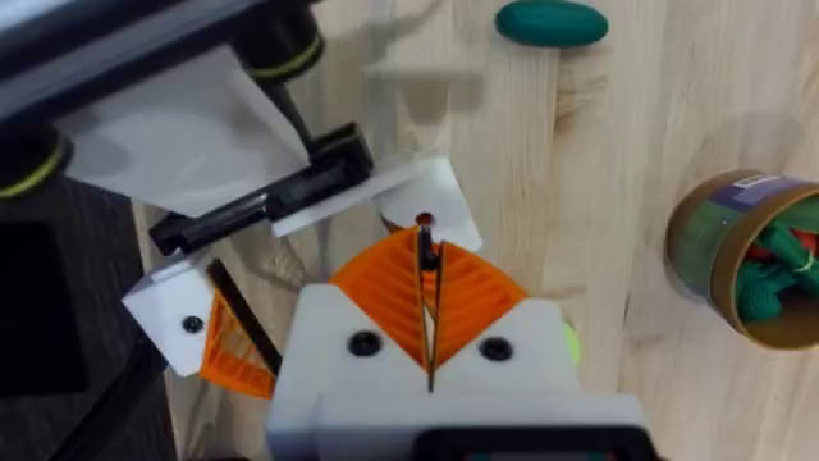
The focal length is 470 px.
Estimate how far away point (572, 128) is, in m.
0.412
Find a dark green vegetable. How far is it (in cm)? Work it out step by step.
Position in the image: (541, 23)
Opposite edges: (495, 23), (607, 23)
Size in pixels = 607 - 495 = 112 px
Physical size ≈ 8.7 cm
Depth = focal length * physical size / size in pixels = 470 * 8.7 / 112 = 36.5 cm
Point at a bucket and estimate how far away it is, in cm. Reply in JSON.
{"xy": [726, 210], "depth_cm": 38.6}
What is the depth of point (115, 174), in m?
0.142
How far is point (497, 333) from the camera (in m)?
0.148
